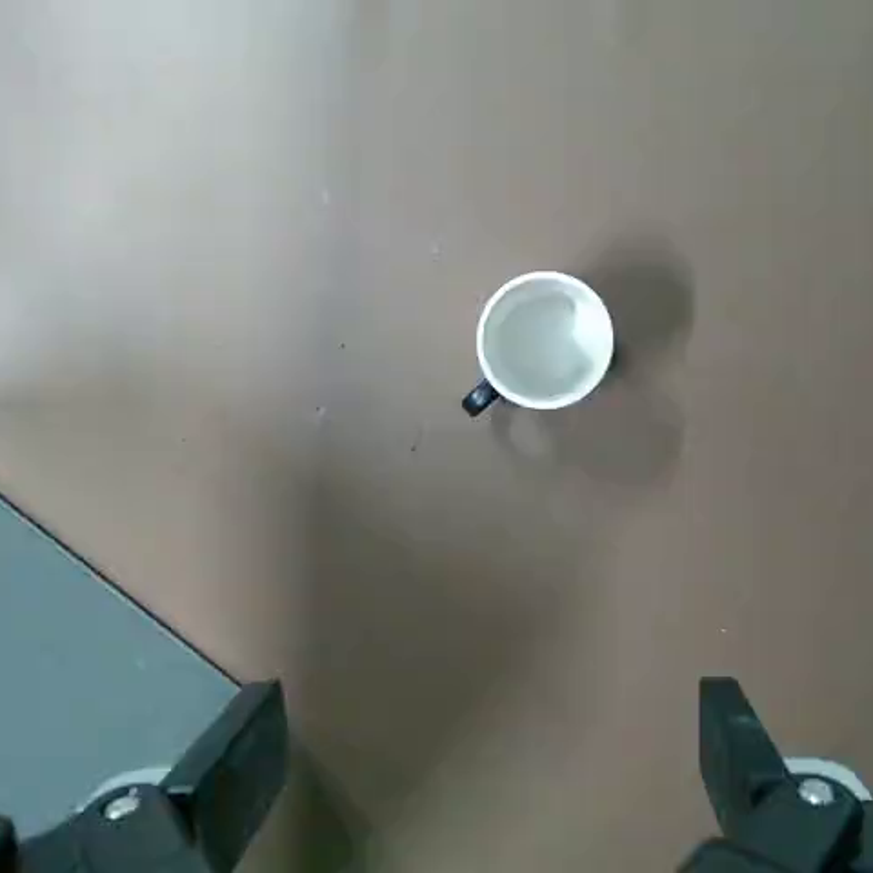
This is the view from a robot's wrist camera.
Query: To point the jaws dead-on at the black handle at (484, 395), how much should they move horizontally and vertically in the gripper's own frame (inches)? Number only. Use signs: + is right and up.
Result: -1.2, 1.8
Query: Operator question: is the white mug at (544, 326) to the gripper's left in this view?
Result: no
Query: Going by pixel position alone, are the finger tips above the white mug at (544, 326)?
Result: no
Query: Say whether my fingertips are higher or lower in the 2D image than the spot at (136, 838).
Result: higher
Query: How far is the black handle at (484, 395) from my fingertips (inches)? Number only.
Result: 14.5
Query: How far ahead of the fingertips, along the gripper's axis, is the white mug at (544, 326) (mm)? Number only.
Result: 427
